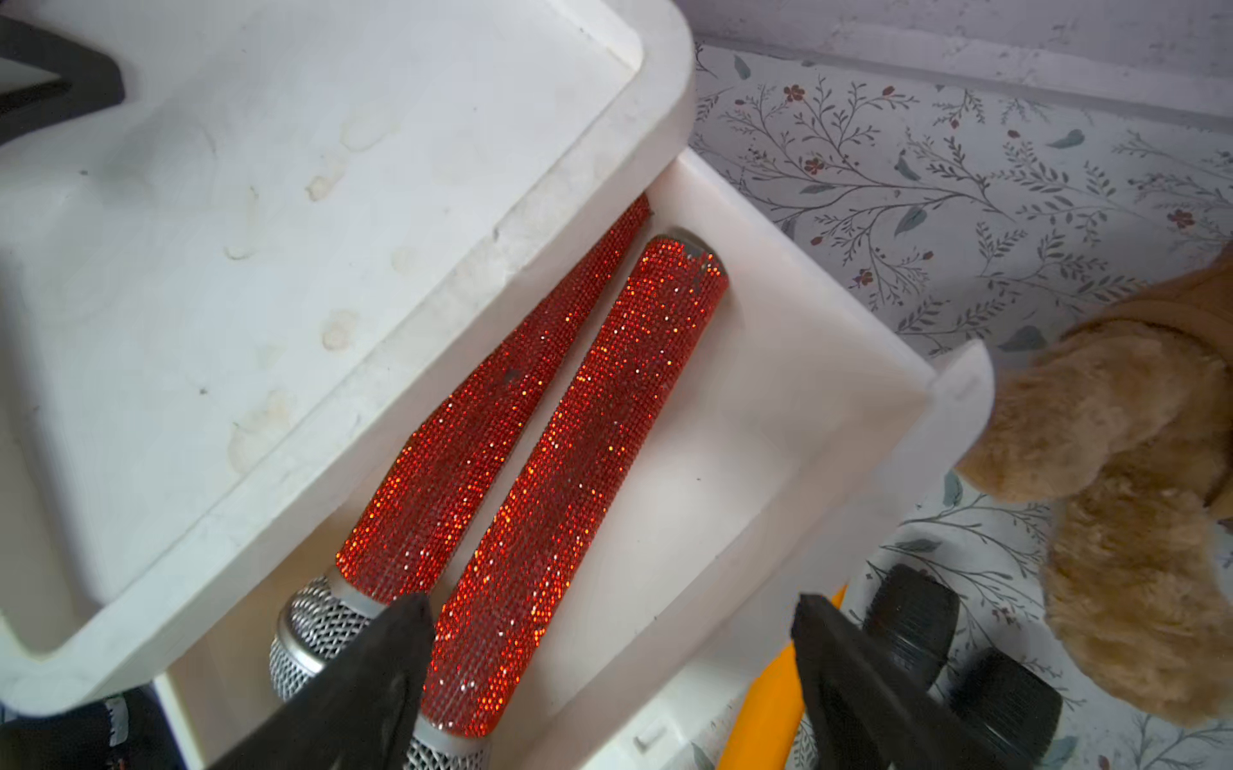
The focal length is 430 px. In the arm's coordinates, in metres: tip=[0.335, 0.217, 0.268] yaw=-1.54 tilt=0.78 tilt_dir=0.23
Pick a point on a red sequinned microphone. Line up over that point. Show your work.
Red sequinned microphone: at (498, 611)
Going straight down, the gripper lands at: (655, 573)
Offset right in the image ≈ -0.048 m
Offset up in the image ≈ -0.007 m
Image right, in the arm's axes = (cos(yaw), sin(yaw)) = (cos(-1.54), sin(-1.54)) = (0.031, -1.000)
Image up, in the arm's axes = (-sin(yaw), cos(yaw)) = (1.000, 0.031)
Move = offset right × image right + offset up × image up = -0.048 × (0.031, -1.000) + (-0.007) × (1.000, 0.031) = (-0.008, 0.048) m
New position = tip + move = (0.335, 0.217) + (-0.008, 0.048) = (0.327, 0.265) m
Length of the move = √((-0.008)² + 0.048²) = 0.049 m
Lined up to begin with (within 0.02 m)? 0.049 ≥ 0.02, so no
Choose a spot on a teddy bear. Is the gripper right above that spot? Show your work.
Teddy bear: at (1106, 434)
Going straight down, the gripper lands at: (655, 573)
Offset right in the image ≈ 0.211 m
Offset up in the image ≈ 0.058 m
Image right, in the arm's axes = (cos(yaw), sin(yaw)) = (cos(-1.54), sin(-1.54)) = (0.031, -1.000)
Image up, in the arm's axes = (-sin(yaw), cos(yaw)) = (1.000, 0.031)
Move = offset right × image right + offset up × image up = 0.211 × (0.031, -1.000) + 0.058 × (1.000, 0.031) = (0.065, -0.209) m
New position = tip + move = (0.335, 0.217) + (0.065, -0.209) = (0.400, 0.008) m
Length of the move = √(0.065² + (-0.209)²) = 0.219 m
Lined up (within 0.02 m)? 0.219 ≥ 0.02, so no
